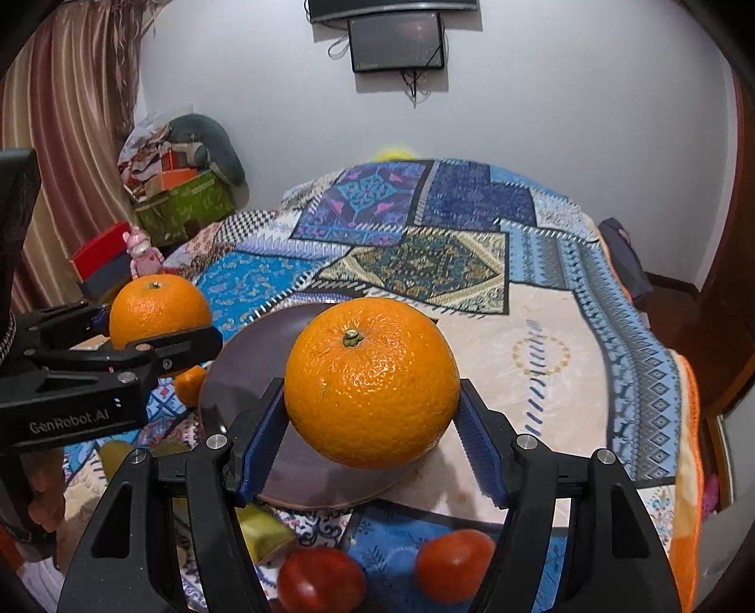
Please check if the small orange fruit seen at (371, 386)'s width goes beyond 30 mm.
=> Yep
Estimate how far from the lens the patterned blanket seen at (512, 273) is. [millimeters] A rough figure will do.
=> About 363 mm
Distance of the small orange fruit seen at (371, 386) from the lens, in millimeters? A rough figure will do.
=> About 87 mm
